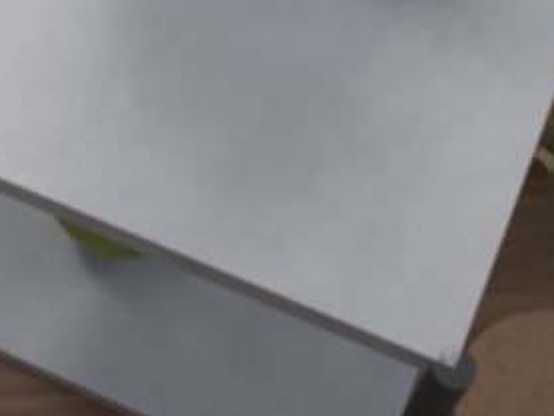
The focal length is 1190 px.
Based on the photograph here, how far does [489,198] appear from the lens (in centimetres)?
39.8

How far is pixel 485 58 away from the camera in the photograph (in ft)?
1.388

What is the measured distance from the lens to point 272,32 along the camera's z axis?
0.422 metres

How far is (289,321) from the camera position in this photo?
0.593 metres

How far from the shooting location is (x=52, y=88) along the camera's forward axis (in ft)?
1.331

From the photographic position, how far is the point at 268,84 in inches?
16.23
